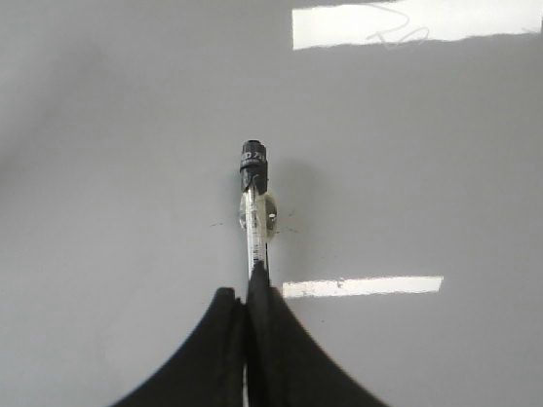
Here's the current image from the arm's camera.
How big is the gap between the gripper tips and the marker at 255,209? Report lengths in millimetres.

242

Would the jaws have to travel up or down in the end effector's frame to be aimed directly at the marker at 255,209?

down

